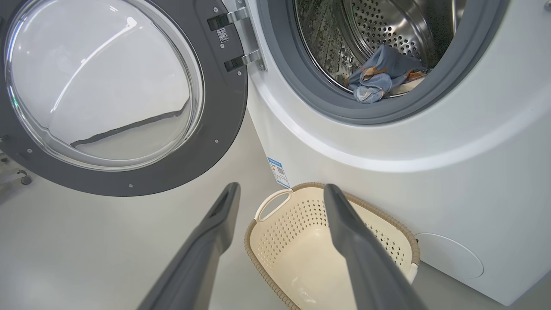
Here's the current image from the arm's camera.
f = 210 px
The door at (108, 86) sits 33 cm from the camera.
From the basket at (292, 228) to the door at (108, 86) it is 45 cm.
The basket at (292, 228) has a depth from the camera of 50 cm.
